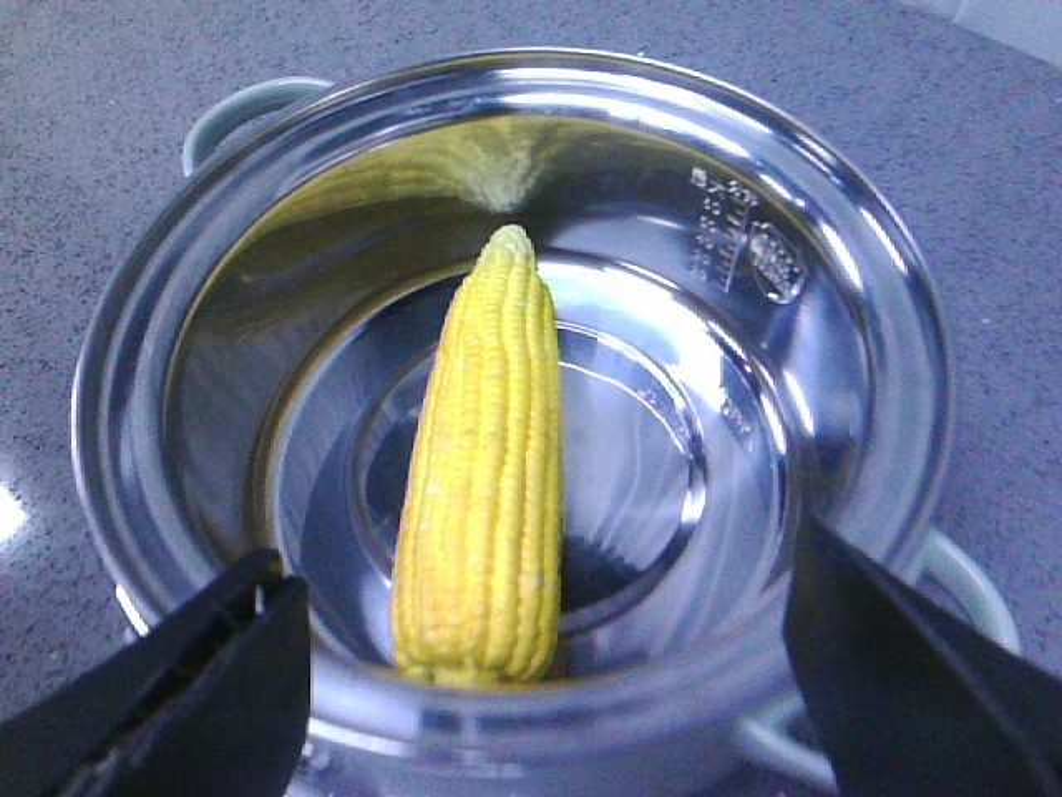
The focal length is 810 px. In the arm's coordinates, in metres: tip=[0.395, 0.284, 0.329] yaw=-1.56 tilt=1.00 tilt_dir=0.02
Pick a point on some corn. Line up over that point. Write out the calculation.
Corn: pixel (477, 560)
Where the gripper would land: (559, 730)
Error right in the picture: about -0.020 m
Error up in the picture: about 0.045 m
Picture right, in the arm's axes = (cos(yaw), sin(yaw)) = (cos(-1.56), sin(-1.56)) = (0.011, -1.000)
Picture up, in the arm's axes = (-sin(yaw), cos(yaw)) = (1.000, 0.011)
Move = error right * picture right + error up * picture up = -0.020 * (0.011, -1.000) + 0.045 * (1.000, 0.011) = (0.045, 0.020) m
Goal = tip + move = (0.395, 0.284) + (0.045, 0.020) = (0.440, 0.304) m
Distance to move = sqrt(0.045^2 + 0.020^2) = 0.049 m
Lined up before the move (within 0.02 m)? 0.049 >= 0.02, so no
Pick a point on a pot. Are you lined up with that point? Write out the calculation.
Pot: pixel (754, 352)
Where the gripper would land: (559, 730)
Error right in the picture: about 0.075 m
Error up in the picture: about 0.139 m
Picture right, in the arm's axes = (cos(yaw), sin(yaw)) = (cos(-1.56), sin(-1.56)) = (0.011, -1.000)
Picture up, in the arm's axes = (-sin(yaw), cos(yaw)) = (1.000, 0.011)
Move = error right * picture right + error up * picture up = 0.075 * (0.011, -1.000) + 0.139 * (1.000, 0.011) = (0.140, -0.073) m
Goal = tip + move = (0.395, 0.284) + (0.140, -0.073) = (0.535, 0.211) m
Distance to move = sqrt(0.140^2 + (-0.073)^2) = 0.158 m
Lined up (within 0.02 m)? 0.158 >= 0.02, so no
